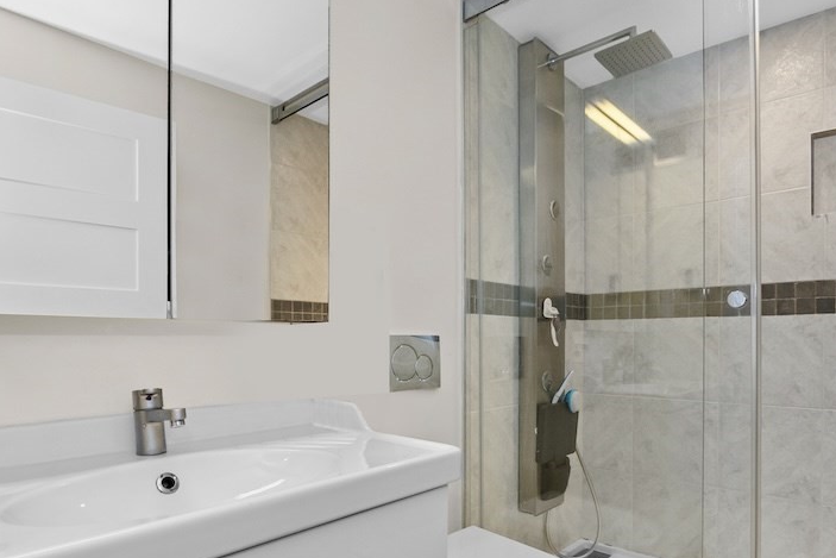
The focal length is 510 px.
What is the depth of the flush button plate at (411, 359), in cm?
153.2
